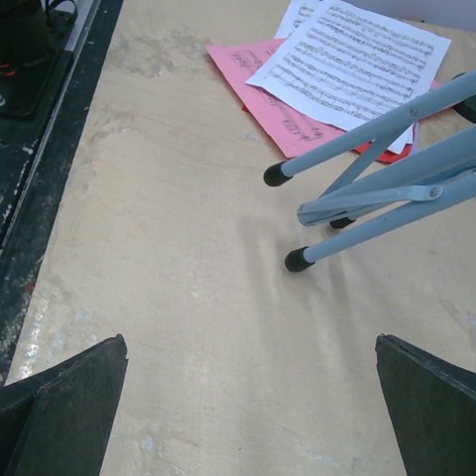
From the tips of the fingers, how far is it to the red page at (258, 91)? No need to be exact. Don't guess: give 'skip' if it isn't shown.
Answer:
I'd put it at 448 millimetres.
